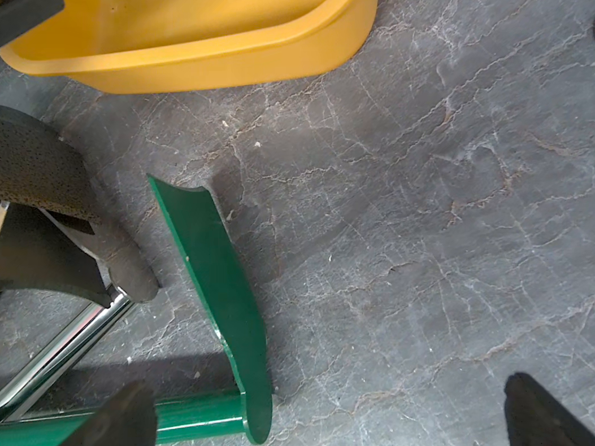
required lateral move for the dark trowel at [46, 196] - left
